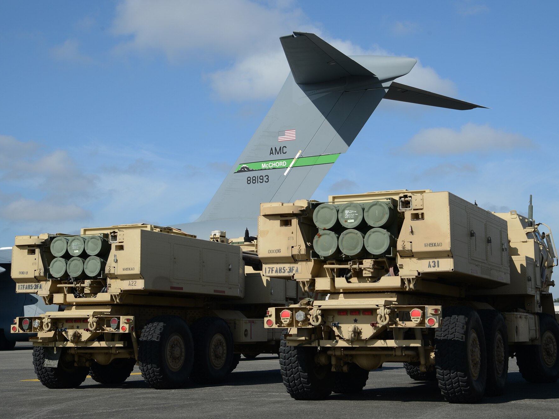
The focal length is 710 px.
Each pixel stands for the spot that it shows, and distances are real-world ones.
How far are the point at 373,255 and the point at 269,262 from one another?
5.36 ft

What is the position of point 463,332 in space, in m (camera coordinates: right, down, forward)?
(2.39, 1.61, 9.18)

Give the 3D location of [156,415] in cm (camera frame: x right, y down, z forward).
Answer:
(-151, 252, 868)

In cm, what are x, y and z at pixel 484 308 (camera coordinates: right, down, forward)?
(329, 159, 1133)

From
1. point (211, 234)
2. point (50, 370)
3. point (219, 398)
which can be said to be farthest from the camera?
point (211, 234)

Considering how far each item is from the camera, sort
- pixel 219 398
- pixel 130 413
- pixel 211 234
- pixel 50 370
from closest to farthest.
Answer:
pixel 130 413
pixel 219 398
pixel 50 370
pixel 211 234

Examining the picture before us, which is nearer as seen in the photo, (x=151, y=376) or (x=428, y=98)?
(x=151, y=376)

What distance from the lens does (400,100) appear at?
19.6 metres

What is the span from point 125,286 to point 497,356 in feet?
20.1

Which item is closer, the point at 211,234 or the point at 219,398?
the point at 219,398

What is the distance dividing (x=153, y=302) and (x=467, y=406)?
631cm

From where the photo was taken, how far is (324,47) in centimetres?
1606

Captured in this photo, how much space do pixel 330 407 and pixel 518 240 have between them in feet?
19.6

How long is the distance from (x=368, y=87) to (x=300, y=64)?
1.87 m

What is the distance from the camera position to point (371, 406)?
9.38 meters

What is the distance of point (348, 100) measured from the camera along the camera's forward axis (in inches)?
726

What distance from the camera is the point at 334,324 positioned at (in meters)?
9.57

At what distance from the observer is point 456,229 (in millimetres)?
9451

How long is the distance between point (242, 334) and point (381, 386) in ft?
10.2

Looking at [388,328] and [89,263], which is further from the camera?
[89,263]

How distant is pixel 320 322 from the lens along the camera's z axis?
9.54 meters

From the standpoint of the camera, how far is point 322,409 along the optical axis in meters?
9.07

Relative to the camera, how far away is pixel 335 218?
9.98 m
